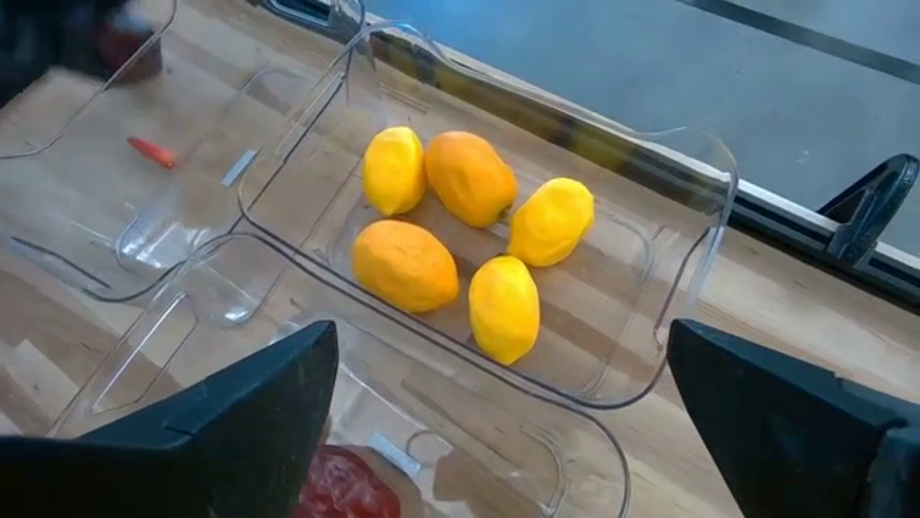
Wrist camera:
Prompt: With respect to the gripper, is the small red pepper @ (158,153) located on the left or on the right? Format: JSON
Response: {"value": "left"}

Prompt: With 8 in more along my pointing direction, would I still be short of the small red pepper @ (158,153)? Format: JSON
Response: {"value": true}

